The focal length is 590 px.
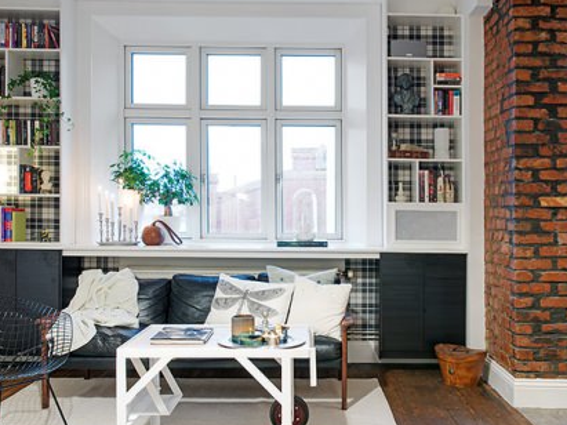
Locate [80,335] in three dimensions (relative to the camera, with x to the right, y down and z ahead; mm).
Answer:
(-1308, 801, 3908)

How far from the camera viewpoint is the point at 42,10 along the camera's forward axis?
480 centimetres

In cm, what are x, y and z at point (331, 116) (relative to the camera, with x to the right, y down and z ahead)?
(44, -86, 533)

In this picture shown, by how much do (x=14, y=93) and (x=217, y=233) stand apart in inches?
78.0

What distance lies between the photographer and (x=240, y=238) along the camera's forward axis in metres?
5.33

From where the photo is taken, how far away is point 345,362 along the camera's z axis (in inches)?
145

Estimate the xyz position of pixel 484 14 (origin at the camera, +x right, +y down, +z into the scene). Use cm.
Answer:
(151, -148, 441)

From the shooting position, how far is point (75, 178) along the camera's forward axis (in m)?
4.83

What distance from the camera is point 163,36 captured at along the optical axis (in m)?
5.31

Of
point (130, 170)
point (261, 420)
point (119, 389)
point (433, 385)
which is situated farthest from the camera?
point (130, 170)

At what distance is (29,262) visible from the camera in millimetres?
4654

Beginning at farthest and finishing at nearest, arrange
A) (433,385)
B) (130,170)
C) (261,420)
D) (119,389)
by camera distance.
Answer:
(130,170) → (433,385) → (261,420) → (119,389)

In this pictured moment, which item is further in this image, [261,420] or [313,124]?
[313,124]

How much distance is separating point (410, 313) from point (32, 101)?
11.1ft

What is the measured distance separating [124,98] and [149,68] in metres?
0.36

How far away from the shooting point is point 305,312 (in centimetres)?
405

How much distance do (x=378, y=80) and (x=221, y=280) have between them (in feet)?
6.63

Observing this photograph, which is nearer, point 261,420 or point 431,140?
point 261,420

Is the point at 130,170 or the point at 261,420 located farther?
the point at 130,170

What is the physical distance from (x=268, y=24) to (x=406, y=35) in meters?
1.15

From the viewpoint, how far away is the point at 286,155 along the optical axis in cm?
537

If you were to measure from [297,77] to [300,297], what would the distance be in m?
2.23

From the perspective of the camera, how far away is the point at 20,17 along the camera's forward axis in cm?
500
